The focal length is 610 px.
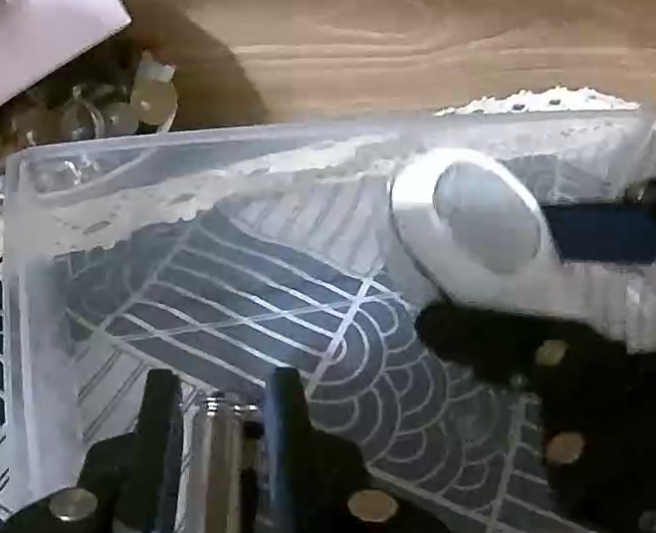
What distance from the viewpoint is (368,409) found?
202 mm

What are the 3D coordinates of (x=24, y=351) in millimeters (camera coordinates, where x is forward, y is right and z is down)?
(112, -61, 18)

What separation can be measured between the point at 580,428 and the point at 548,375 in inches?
0.77

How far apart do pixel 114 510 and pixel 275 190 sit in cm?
17.9

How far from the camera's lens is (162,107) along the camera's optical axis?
22.9cm

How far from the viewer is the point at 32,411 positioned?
10.4cm

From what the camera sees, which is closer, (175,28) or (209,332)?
(209,332)

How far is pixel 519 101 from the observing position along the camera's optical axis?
31.4cm

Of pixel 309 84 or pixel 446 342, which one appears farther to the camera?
pixel 309 84

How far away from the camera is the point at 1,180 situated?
18.8cm

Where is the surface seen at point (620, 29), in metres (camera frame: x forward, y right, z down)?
(0.368, 0.209, -0.158)

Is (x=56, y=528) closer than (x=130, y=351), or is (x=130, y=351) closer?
(x=56, y=528)

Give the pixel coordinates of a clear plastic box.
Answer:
(41,289)

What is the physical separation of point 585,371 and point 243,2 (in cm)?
23.1

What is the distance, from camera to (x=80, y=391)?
185 mm

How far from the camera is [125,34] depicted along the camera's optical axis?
264 mm

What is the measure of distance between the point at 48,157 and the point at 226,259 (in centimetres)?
9.3

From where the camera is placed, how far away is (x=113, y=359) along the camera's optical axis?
0.196 m
